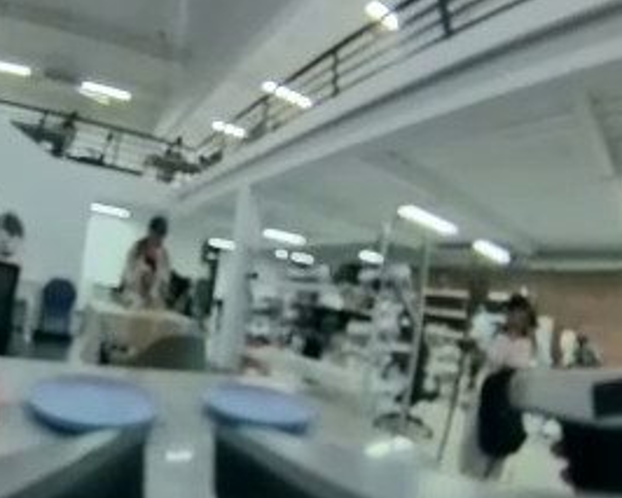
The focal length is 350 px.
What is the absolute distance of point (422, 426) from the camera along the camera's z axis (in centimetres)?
379.1

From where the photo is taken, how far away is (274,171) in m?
3.74

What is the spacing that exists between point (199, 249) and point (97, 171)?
8.438 feet

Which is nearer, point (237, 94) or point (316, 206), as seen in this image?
point (316, 206)

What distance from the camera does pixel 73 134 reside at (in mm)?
4757

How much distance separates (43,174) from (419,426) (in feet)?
17.18

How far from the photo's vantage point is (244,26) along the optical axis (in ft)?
16.10

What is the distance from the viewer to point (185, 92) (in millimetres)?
6710

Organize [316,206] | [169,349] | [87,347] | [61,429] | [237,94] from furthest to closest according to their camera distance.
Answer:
[237,94]
[316,206]
[87,347]
[169,349]
[61,429]

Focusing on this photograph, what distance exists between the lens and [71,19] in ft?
15.16

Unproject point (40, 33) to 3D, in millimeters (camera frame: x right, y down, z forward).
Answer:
(-4737, -4309, 4680)

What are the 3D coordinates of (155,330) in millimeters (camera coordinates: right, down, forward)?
(-938, 522, 1990)

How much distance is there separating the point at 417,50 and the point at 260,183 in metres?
2.14

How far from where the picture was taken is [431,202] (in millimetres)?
4577

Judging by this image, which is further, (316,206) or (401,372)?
(316,206)

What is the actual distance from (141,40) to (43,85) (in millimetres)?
2826

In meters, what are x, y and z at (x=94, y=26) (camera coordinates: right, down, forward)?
(-3.603, -4.223, 4.929)

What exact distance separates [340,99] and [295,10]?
7.124ft

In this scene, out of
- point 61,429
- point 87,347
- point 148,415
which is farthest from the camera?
point 87,347

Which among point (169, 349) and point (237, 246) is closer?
point (169, 349)

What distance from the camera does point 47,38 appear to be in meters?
4.84

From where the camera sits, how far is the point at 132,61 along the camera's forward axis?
6.04 meters

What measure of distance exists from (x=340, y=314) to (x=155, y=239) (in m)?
1.67
